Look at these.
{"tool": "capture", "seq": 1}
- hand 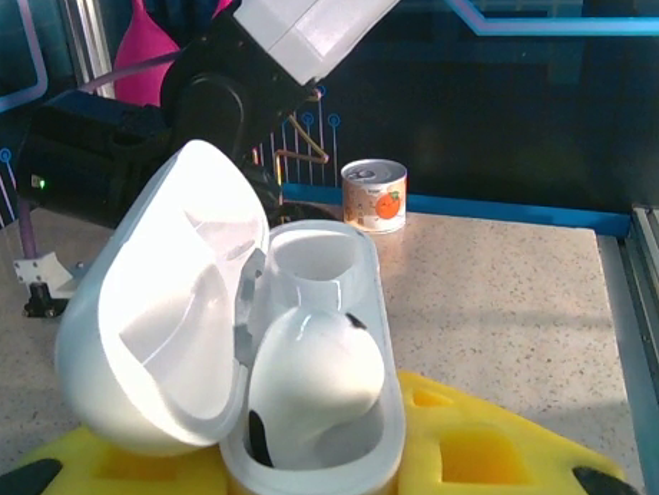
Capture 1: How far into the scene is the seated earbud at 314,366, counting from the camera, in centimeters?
Approximately 6 cm.
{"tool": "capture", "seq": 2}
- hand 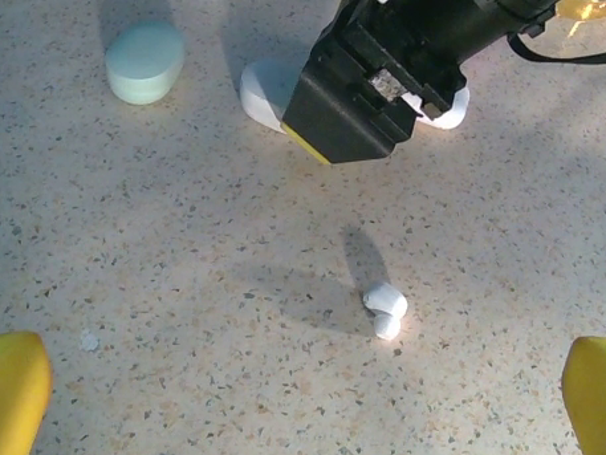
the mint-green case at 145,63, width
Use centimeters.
Approximately 4 cm.
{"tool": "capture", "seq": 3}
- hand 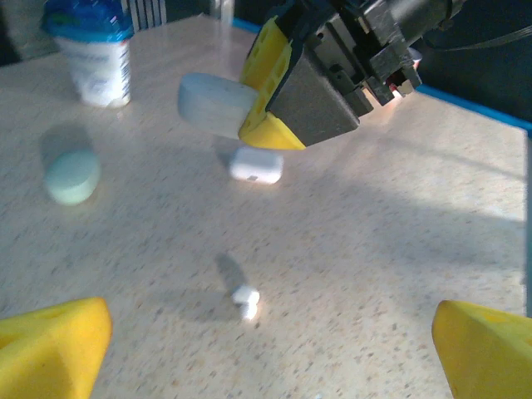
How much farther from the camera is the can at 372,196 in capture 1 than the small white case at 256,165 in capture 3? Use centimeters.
26 cm.
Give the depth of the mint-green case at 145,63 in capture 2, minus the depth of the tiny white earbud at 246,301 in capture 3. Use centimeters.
6 cm.
